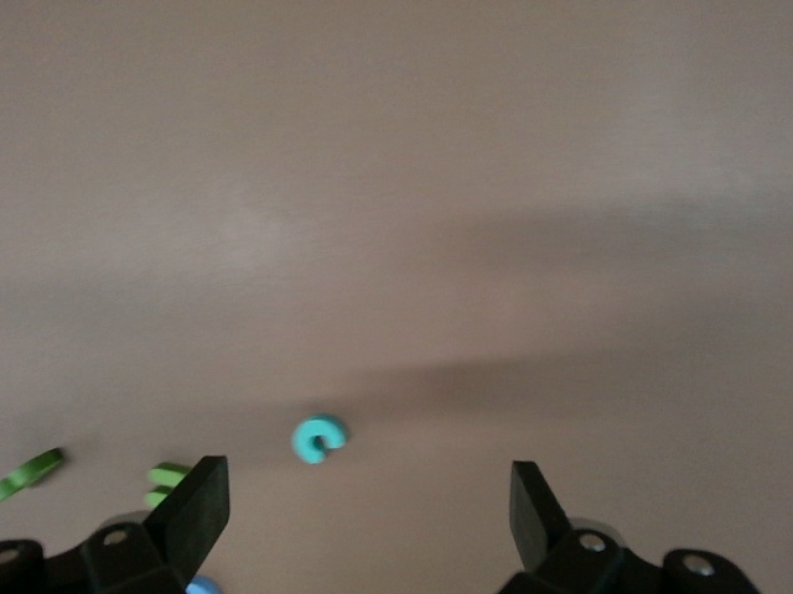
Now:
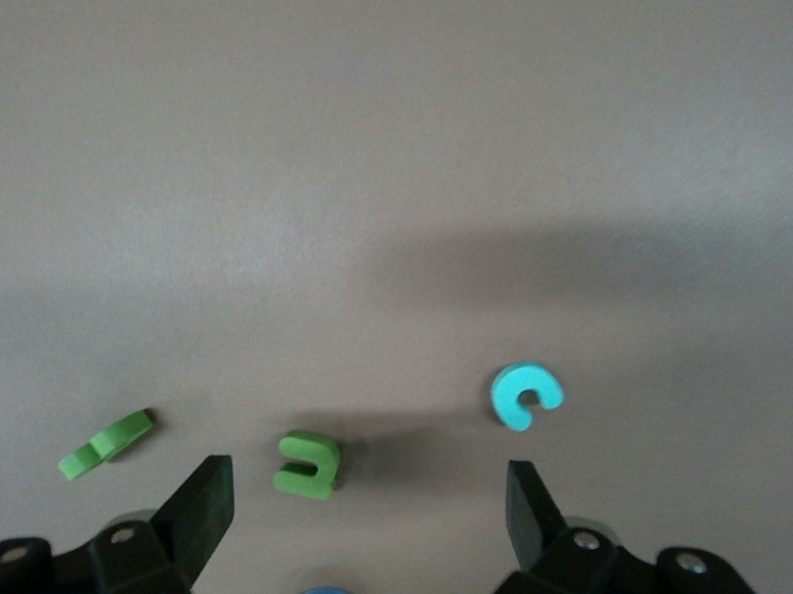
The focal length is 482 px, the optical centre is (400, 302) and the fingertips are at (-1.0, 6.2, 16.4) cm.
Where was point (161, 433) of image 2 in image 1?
[67, 466]
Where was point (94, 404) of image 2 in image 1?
[15, 446]
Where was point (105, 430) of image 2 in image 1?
[21, 466]
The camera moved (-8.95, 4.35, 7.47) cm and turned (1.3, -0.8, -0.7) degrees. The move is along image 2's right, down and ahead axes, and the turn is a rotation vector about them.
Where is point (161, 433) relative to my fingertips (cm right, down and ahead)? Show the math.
Same point in image 1: (67, 466)
Lens distortion: small
Without the rotation = (67, 466) rotated by (-1.3, 0.8, 0.7) degrees = (72, 473)
Parallax in x = 72 - 161 = -89 px
Pixels from centre = 72 - 400 = -328 px
Depth = (focal length · move right - pixels from centre · move ahead) / parallax = (482 · (-8.95) - (-328) · 7.47) / (-89) = (-4313.9 - (-2450.16)) / (-89) = -1863.74 / (-89) = 20.9 cm
Right of the camera ≈ -10.5 cm
Down from the camera ≈ 5.8 cm
Offset = (right, down, depth) - fingertips = (-10.5, 5.8, 20.9) - (-1.0, 6.2, 16.4) = (-9.5, -0.4, 4.5) cm
Between the fingers? no
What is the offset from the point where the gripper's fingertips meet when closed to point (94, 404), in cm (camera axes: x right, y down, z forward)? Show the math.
Same point in image 1: (15, 446)
Lens distortion: small
Without the rotation = (15, 446) rotated by (-1.3, 0.8, 0.7) degrees = (22, 452)
Parallax in x = 22 - 94 = -72 px
Pixels from centre = 22 - 400 = -378 px
Depth = (focal length · move right - pixels from centre · move ahead) / parallax = (482 · (-8.95) - (-378) · 7.47) / (-72) = (-4313.9 - (-2823.66)) / (-72) = -1490.24 / (-72) = 20.7 cm
Right of the camera ≈ -13.3 cm
Down from the camera ≈ 4.4 cm
Offset = (right, down, depth) - fingertips = (-13.3, 4.4, 20.7) - (-1.0, 6.2, 16.4) = (-12.3, -1.8, 4.3) cm
Between the fingers? no
